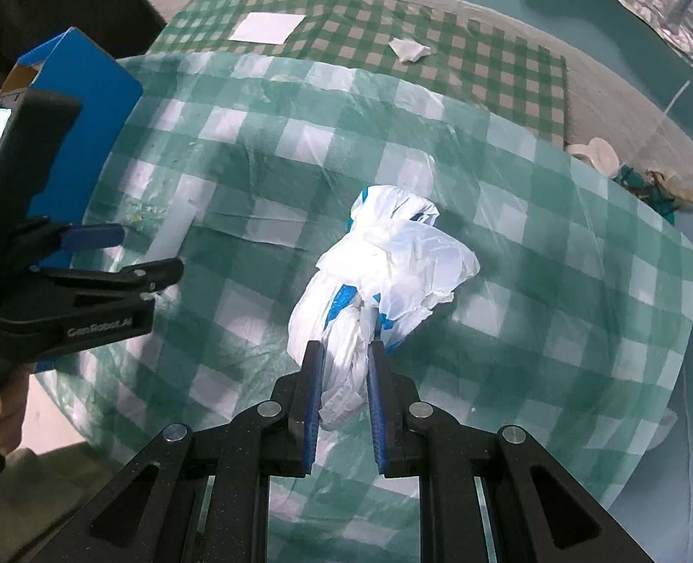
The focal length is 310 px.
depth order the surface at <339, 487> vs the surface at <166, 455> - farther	the surface at <339, 487>
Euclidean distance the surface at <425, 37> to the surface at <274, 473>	30.1 inches
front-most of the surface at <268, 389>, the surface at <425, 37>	the surface at <268, 389>
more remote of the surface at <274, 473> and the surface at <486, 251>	the surface at <486, 251>
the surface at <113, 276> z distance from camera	4.9 inches
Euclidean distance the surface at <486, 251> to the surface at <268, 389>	6.1 inches
